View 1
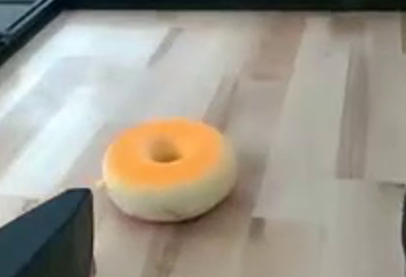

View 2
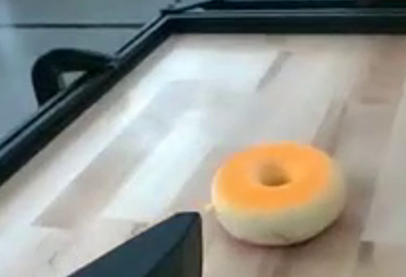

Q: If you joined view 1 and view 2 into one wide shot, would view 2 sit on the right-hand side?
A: No
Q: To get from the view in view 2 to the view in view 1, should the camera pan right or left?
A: Right
